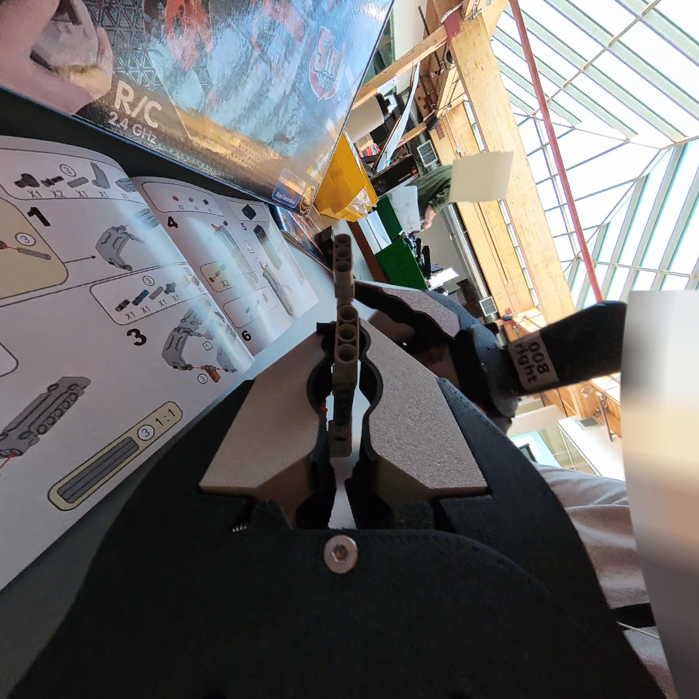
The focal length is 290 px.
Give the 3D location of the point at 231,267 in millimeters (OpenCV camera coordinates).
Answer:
(-85, -60, 212)

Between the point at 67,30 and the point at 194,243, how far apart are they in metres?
0.10

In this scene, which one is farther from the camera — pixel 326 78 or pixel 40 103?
pixel 326 78

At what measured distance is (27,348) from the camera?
94mm

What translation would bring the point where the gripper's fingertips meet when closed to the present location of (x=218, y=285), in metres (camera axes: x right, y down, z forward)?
(-0.086, -0.028, 0.042)

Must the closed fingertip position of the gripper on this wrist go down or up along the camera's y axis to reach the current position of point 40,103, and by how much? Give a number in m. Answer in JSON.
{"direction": "up", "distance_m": 0.072}

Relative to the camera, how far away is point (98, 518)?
0.10 m

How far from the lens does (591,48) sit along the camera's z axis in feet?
16.22

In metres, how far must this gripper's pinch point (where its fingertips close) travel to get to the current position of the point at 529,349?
0.16

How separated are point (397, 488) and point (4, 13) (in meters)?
0.17

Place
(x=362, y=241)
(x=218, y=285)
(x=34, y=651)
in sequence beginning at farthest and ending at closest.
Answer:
(x=362, y=241)
(x=218, y=285)
(x=34, y=651)

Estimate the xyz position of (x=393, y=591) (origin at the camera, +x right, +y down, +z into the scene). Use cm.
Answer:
(0.7, 3.8, 4.6)

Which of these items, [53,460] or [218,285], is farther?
[218,285]

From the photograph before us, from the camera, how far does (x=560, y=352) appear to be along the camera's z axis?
0.20 metres

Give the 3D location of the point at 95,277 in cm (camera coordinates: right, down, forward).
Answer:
(-10.1, -2.8, 11.7)

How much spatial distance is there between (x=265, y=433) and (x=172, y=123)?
6.57 inches

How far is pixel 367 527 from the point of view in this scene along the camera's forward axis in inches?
9.16

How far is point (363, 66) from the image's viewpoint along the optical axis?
28.3cm

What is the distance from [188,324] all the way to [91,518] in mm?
83

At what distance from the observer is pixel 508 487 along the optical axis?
0.06 metres

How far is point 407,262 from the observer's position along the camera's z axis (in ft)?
2.97

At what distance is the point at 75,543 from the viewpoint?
0.301ft

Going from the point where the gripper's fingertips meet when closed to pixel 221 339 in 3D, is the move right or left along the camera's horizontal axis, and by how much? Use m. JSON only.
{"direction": "left", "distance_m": 0.069}

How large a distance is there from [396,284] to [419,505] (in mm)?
919

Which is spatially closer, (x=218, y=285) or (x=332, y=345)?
(x=332, y=345)

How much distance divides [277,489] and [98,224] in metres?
0.14

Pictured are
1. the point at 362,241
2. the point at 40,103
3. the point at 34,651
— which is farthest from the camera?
the point at 362,241
